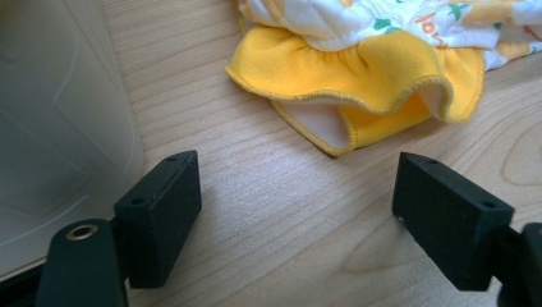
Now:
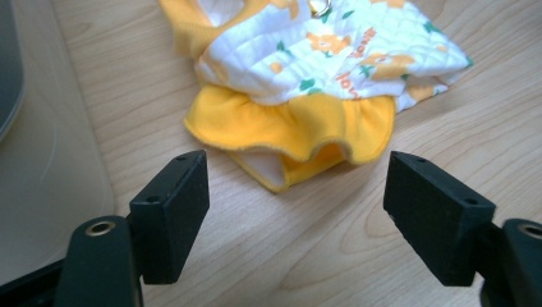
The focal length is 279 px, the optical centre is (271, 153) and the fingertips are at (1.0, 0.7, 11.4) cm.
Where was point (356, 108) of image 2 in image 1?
[440, 57]
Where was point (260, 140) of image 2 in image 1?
[322, 88]
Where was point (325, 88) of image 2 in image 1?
[405, 29]
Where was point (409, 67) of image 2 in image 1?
[516, 6]
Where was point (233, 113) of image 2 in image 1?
[286, 58]
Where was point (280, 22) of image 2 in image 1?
out of view
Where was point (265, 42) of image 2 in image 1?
out of view
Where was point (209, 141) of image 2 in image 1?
[257, 89]
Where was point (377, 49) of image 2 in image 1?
out of view
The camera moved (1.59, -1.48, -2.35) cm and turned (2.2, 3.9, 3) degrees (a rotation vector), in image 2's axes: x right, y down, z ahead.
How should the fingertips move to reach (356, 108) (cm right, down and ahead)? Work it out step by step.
Match in image 1: (440, 57)
Lens distortion: small
With the camera's turn undone = (440, 57) rotated by (-2.2, -3.9, -3) degrees = (408, 64)
Parallax in x = 408 − 356 = 52 px
Pixels from centre = 408 − 271 = 137 px
Depth = (focal length × move right − pixels from centre × move ahead) / parallax = (279 × 1.59 − 137 × (-2.35)) / 52 = (443.61 − (-321.95)) / 52 = 765.56 / 52 = 14.7 cm
Right of the camera = (x − centre x) × depth / focal length = (356 − 271) × 14.7 / 279 = 4.5 cm
Down from the camera = (y − centre y) × depth / focal length = (108 − 153) × 14.7 / 279 = -2.4 cm
From the fingertips = (right, down, depth) − fingertips = (4.5, -2.4, 14.7) − (1.0, 0.7, 11.4) = (3.5, -3.1, 3.3) cm
Between the fingers? no
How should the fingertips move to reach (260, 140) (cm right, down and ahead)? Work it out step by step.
Match in image 1: (322, 88)
Lens distortion: small
With the camera's turn undone = (322, 88) rotated by (-2.2, -3.9, -3) degrees = (299, 98)
Parallax in y = 98 − 140 = -42 px
Pixels from centre = 98 − 153 = -55 px
Depth = (focal length × move down − pixels from centre × move ahead) / parallax = (279 × (-1.48) − (-55) × (-2.35)) / (-42) = (-412.92 − 129.25) / (-42) = -542.17 / (-42) = 12.9 cm
Right of the camera = (x − centre x) × depth / focal length = (260 − 271) × 12.9 / 279 = -0.5 cm
Down from the camera = (y − centre y) × depth / focal length = (140 − 153) × 12.9 / 279 = -0.6 cm
From the fingertips = (right, down, depth) − fingertips = (-0.5, -0.6, 12.9) − (1.0, 0.7, 11.4) = (-1.5, -1.3, 1.5) cm
Between the fingers? no
